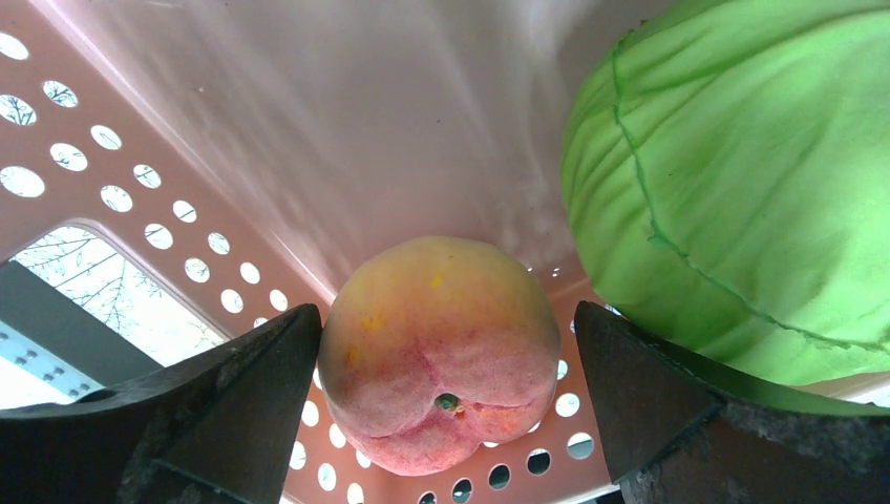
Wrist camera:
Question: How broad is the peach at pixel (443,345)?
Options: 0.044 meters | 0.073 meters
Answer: 0.073 meters

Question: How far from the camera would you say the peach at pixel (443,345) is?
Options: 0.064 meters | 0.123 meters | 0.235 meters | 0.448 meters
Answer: 0.123 meters

